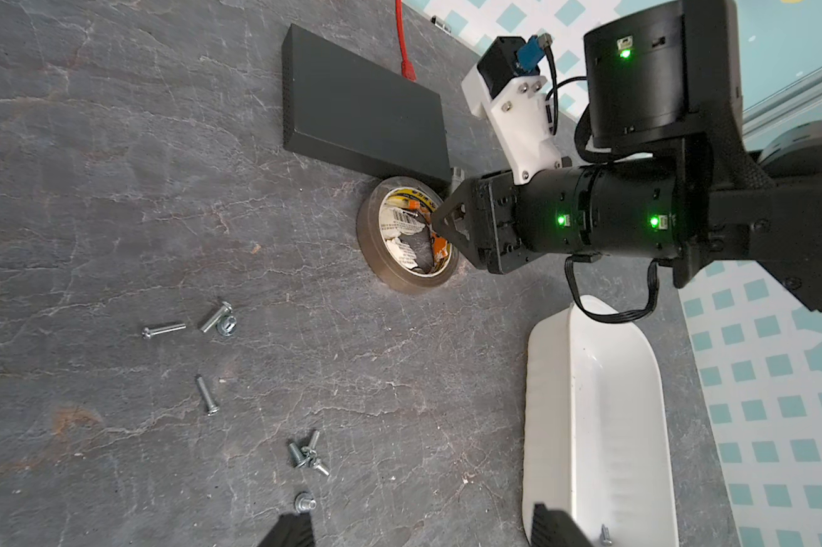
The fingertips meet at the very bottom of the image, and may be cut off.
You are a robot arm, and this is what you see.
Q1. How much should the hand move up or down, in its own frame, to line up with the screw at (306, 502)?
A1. 14.2 cm down.

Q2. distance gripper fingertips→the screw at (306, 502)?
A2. ~20.2 cm.

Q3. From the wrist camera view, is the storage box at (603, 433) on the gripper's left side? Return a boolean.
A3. False

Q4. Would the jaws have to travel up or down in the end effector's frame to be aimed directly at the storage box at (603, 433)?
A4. Down.

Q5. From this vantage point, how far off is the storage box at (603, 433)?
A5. ~47.6 cm.

